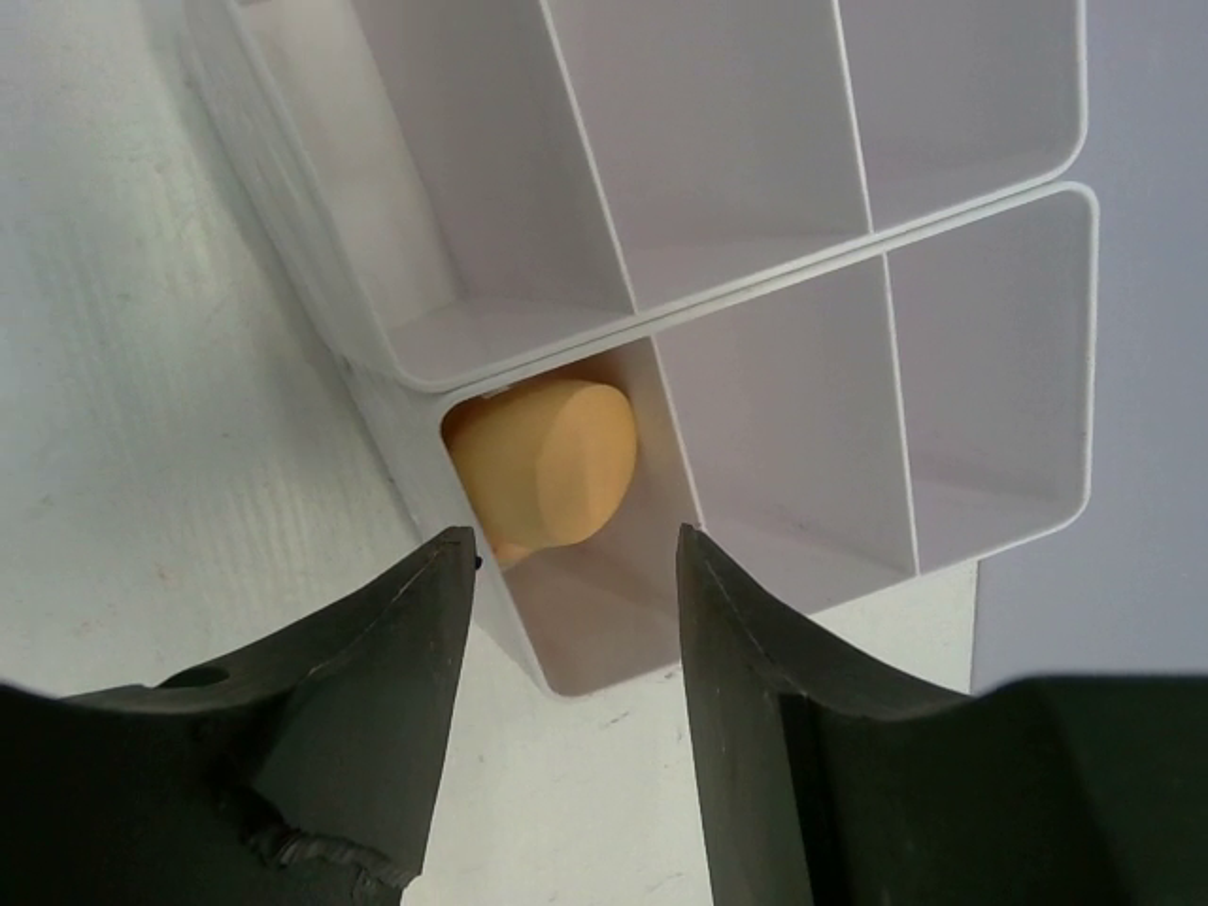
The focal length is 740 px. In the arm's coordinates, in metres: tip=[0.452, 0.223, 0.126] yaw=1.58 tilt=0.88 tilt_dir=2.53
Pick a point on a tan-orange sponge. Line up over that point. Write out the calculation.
Tan-orange sponge: pixel (550, 463)
Where the gripper would land: (519, 520)
Offset right in the image ≈ 0.006 m
Offset up in the image ≈ 0.013 m
Image right, in the arm's axes = (cos(yaw), sin(yaw)) = (cos(1.58), sin(1.58)) = (-0.009, 1.000)
Image up, in the arm's axes = (-sin(yaw), cos(yaw)) = (-1.000, -0.009)
Move = offset right × image right + offset up × image up = 0.006 × (-0.009, 1.000) + 0.013 × (-1.000, -0.009) = (-0.013, 0.006) m
New position = tip + move = (0.452, 0.223) + (-0.013, 0.006) = (0.439, 0.229) m
Length of the move = √((-0.013)² + 0.006²) = 0.014 m
Lined up before moving (within 0.02 m)? 0.014 < 0.02, so yes
